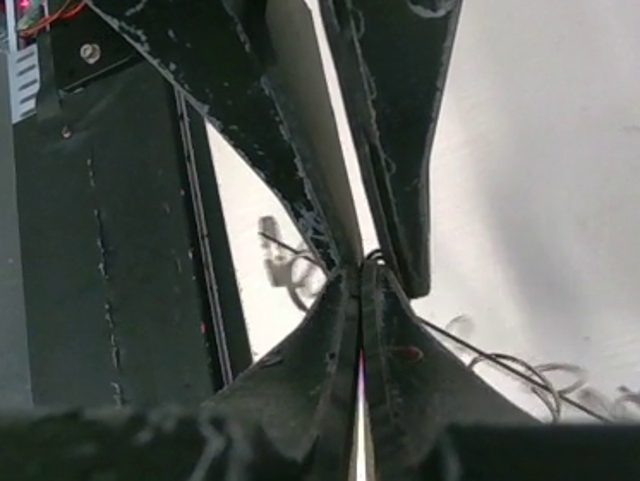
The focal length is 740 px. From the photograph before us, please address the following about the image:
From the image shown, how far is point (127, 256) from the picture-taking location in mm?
469

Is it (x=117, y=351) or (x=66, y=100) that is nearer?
(x=117, y=351)

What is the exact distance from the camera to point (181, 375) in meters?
0.438

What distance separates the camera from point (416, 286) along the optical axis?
0.526 feet

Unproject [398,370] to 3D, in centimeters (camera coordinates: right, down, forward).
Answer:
(1.0, 1.6, 9.1)

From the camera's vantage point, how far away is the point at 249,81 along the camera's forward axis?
0.376 ft

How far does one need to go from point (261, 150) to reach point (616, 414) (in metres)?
0.268

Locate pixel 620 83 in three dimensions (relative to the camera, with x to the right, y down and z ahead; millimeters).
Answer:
(150, -78, 356)

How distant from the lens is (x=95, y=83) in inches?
19.98

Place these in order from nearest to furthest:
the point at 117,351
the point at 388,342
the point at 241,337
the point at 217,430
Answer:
the point at 217,430 → the point at 388,342 → the point at 241,337 → the point at 117,351

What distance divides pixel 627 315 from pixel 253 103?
10.72 inches

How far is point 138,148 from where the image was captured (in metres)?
0.482

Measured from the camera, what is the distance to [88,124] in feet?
1.652

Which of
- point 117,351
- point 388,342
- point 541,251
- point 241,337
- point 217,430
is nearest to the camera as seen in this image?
point 217,430

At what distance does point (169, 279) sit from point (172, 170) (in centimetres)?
6.8

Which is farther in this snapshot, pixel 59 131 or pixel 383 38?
pixel 59 131

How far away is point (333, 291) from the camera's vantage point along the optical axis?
4.99 inches

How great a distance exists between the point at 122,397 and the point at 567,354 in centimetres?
25.8

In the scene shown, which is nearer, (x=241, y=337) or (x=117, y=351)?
(x=241, y=337)

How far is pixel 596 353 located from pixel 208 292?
0.721 feet

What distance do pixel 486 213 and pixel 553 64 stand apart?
3.37 inches

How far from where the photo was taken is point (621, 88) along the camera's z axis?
35.5cm

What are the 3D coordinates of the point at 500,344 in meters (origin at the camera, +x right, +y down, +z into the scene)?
(0.088, 0.050, 0.360)
